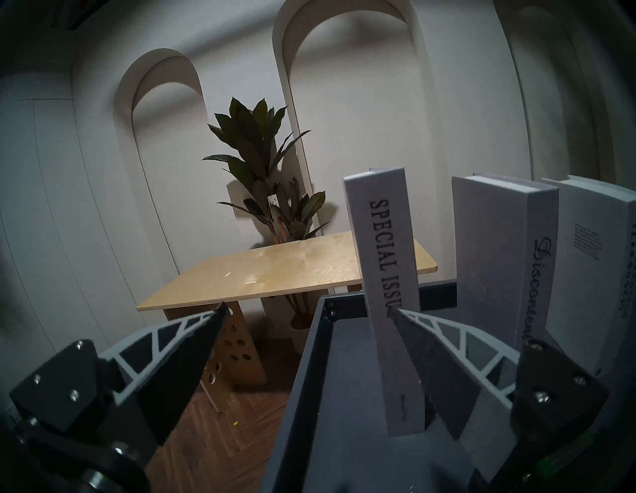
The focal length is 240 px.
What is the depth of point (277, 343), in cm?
173.6
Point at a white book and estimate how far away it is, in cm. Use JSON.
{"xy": [376, 195], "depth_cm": 16.0}
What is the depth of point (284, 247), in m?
1.31
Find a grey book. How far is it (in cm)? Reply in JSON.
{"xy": [506, 218], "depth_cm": 17.8}
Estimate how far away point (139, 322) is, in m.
1.95
